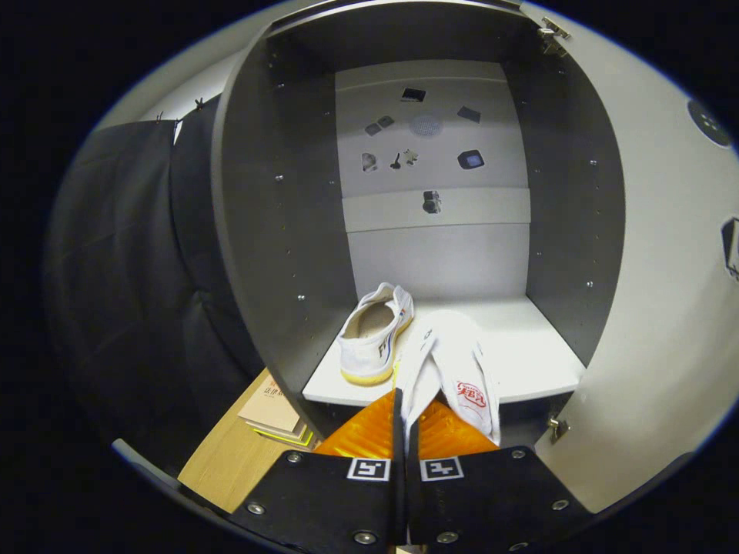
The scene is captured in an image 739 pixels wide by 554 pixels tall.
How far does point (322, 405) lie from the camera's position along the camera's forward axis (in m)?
0.30

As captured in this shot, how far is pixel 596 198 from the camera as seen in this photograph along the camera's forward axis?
0.531 ft

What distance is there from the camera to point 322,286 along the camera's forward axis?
361 mm

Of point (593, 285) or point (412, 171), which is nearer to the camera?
point (593, 285)

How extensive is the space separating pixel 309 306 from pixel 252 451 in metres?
0.49

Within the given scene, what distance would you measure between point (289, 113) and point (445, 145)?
0.28 m

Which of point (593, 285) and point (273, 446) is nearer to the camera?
point (593, 285)

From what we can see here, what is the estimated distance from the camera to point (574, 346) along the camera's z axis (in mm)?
226

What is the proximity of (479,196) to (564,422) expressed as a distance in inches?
16.99

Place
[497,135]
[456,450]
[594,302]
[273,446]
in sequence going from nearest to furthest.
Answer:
[456,450]
[594,302]
[497,135]
[273,446]

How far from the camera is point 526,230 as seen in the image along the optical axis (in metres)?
0.39

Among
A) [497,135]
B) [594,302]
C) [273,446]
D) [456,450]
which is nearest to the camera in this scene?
[456,450]

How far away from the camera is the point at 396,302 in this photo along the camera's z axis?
1.092ft

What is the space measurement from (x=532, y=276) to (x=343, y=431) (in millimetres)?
444

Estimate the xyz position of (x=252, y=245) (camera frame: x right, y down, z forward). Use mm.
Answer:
(-112, -34, 222)

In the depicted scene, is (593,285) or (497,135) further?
(497,135)

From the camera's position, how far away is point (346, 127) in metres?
0.41

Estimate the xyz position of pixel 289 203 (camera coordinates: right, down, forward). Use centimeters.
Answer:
(-9.8, -10.1, 28.4)

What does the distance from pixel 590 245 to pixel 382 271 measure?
1.198ft

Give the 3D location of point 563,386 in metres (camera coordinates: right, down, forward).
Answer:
(0.204, 0.135, 0.185)

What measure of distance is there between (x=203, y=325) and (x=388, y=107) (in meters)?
0.99

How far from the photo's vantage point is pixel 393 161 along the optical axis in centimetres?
41.8

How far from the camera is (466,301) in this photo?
45.3cm
